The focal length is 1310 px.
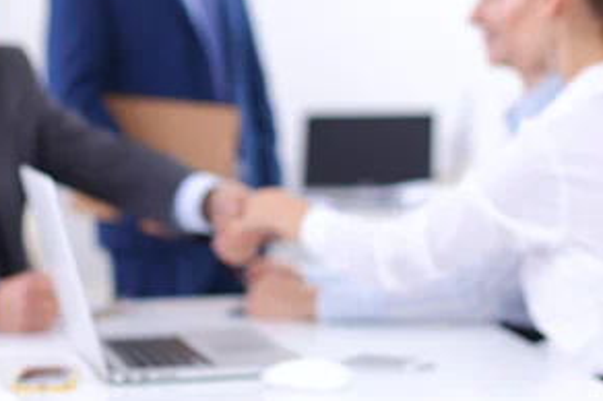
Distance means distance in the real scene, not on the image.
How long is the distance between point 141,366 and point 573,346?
2.09 feet

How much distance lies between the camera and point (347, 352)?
2050mm

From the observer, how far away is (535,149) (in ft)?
6.59

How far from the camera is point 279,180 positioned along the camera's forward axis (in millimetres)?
3700

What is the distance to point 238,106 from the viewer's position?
364cm

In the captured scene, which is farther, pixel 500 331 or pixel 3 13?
pixel 3 13

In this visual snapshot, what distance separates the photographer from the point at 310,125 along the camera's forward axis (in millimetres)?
4521

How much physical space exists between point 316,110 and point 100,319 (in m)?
3.00

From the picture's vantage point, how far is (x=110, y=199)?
2.74 m

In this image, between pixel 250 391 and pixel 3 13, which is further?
pixel 3 13

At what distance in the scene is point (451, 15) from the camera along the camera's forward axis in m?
5.28

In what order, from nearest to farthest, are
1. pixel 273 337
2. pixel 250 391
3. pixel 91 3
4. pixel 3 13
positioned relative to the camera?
pixel 250 391
pixel 273 337
pixel 91 3
pixel 3 13

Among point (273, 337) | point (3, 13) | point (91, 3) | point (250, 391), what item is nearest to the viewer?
point (250, 391)

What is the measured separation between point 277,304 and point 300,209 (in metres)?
0.21

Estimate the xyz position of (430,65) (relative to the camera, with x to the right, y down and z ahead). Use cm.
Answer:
(52, -54, 529)

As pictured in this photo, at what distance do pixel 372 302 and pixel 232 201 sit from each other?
1.39ft

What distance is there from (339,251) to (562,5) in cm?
54

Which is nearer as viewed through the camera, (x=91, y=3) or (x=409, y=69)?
(x=91, y=3)

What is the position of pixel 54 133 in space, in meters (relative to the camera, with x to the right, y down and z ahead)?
(-0.52, -0.14, 2.73)

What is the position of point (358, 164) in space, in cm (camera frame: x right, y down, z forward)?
(20, -13, 462)

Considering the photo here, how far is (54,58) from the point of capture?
3.39 meters

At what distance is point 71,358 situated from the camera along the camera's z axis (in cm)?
196

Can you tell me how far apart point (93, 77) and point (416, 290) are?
1425mm
